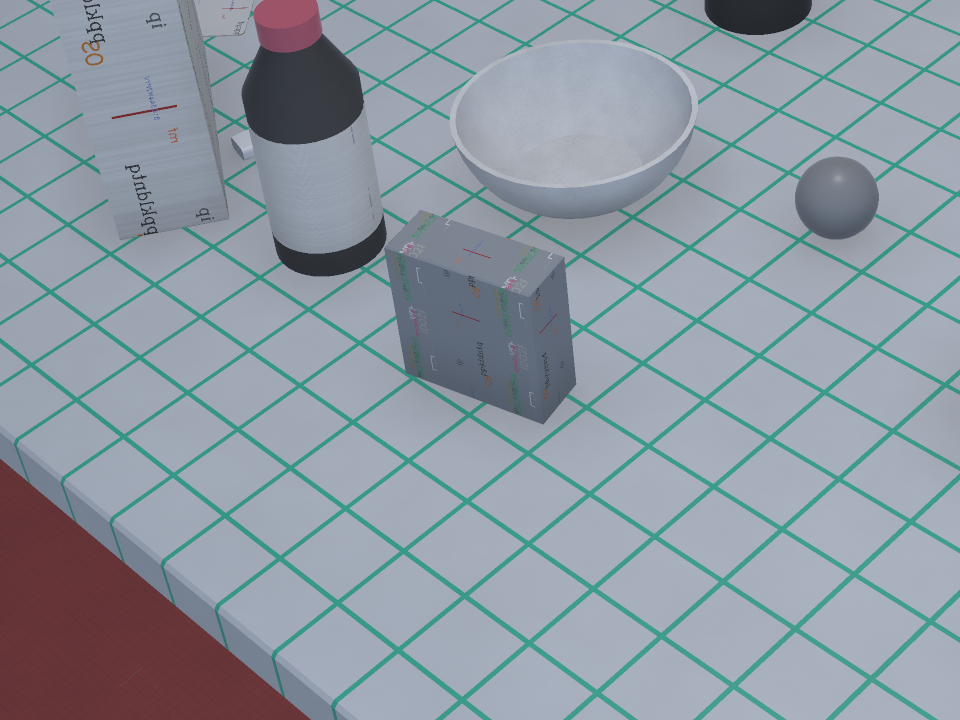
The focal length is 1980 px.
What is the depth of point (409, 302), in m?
0.88
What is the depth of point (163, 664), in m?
1.62
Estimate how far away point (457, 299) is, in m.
0.86
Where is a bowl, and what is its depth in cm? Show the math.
Position in the image: (574, 126)
Endpoints: (450, 129), (693, 129)
Span in the image = 693 - 450 = 243 px
Actual span ≈ 12.0 cm
Distance from the camera = focal length · actual span / span in the image = 1980 · 12.0 / 243 = 97.8 cm
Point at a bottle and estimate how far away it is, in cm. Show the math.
Position in the image: (312, 144)
Endpoints: (253, 146), (367, 125)
Span in the image = √((367 - 253)² + (146 - 125)²) = 116 px
Actual span ≈ 5.5 cm
Distance from the camera = focal length · actual span / span in the image = 1980 · 5.5 / 116 = 93.9 cm
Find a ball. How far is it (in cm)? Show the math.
Position in the image: (836, 198)
Endpoints: (807, 227), (866, 168)
Span in the image = √((866 - 807)² + (227 - 168)²) = 83 px
Actual span ≈ 3.9 cm
Distance from the camera = focal length · actual span / span in the image = 1980 · 3.9 / 83 = 93.0 cm
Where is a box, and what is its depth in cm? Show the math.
Position in the image: (482, 315)
Endpoints: (391, 286), (572, 347)
Span in the image = √((572 - 391)² + (347 - 286)²) = 191 px
Actual span ≈ 8.5 cm
Distance from the camera = focal length · actual span / span in the image = 1980 · 8.5 / 191 = 88.1 cm
